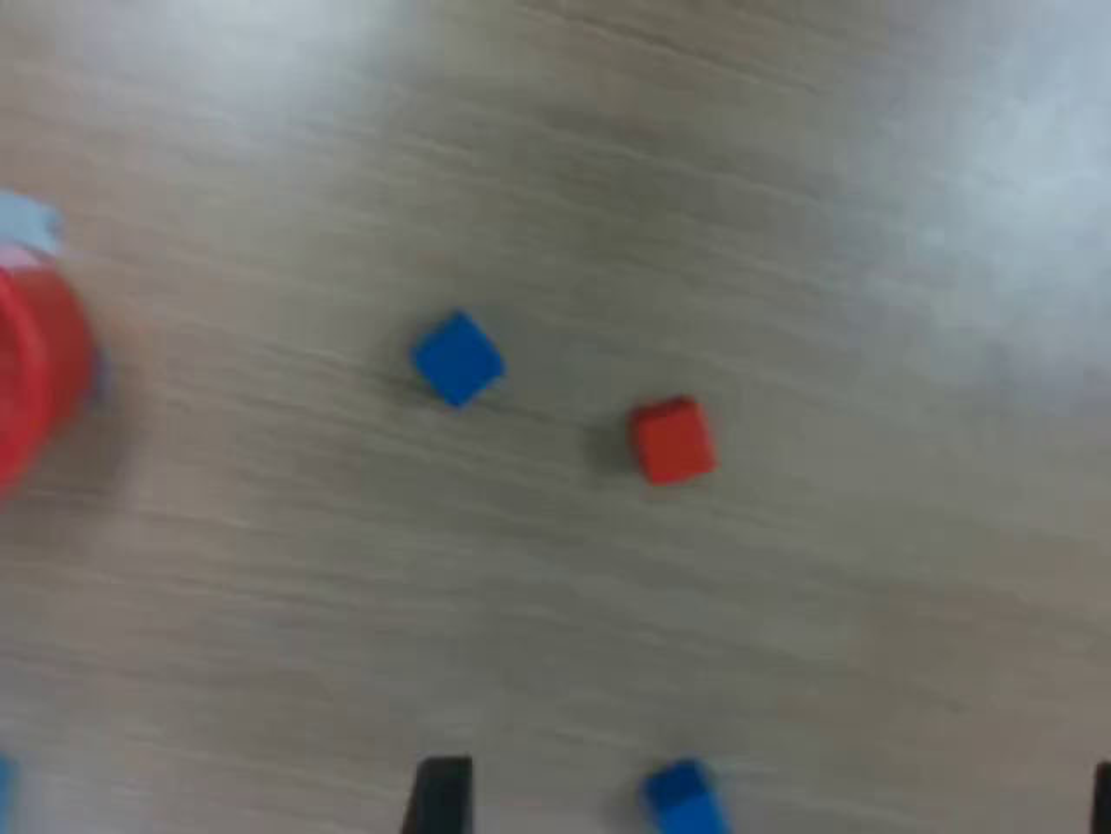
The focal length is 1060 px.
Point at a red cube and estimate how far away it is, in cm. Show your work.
Position in the image: (672, 443)
Endpoints: (661, 403), (683, 479)
Size in pixels = √((683 − 661)² + (479 − 403)²) = 79 px
True size ≈ 3.0 cm
Depth = focal length × true size ÷ size in pixels = 1060 × 3.0 ÷ 79 = 40.3 cm
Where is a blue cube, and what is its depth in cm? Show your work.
Position in the image: (457, 357)
Endpoints: (434, 332), (481, 388)
Size in pixels = √((481 − 434)² + (388 − 332)²) = 73 px
True size ≈ 2.6 cm
Depth = focal length × true size ÷ size in pixels = 1060 × 2.6 ÷ 73 = 37.8 cm
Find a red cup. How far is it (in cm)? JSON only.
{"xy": [47, 355], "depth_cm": 32.2}
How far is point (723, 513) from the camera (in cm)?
43.2
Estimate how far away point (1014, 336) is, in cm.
43.2
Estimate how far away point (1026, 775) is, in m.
0.47
